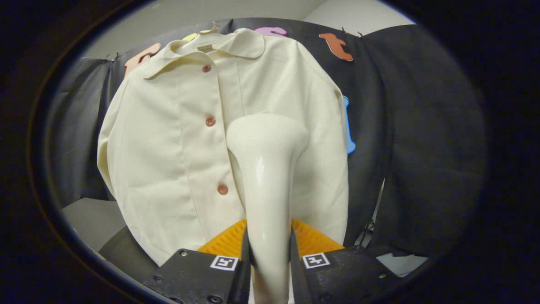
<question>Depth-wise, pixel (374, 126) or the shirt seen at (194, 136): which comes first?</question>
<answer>the shirt seen at (194, 136)</answer>
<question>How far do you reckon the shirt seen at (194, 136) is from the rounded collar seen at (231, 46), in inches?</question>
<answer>approximately 7.2 in</answer>
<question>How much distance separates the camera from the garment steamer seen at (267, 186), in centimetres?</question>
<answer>approximately 10.6 cm</answer>
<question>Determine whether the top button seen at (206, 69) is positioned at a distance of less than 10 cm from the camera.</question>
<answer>no</answer>
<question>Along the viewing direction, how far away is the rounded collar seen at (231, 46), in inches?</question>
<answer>approximately 7.3 in</answer>
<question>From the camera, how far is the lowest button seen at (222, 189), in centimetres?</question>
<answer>approximately 17.5 cm</answer>
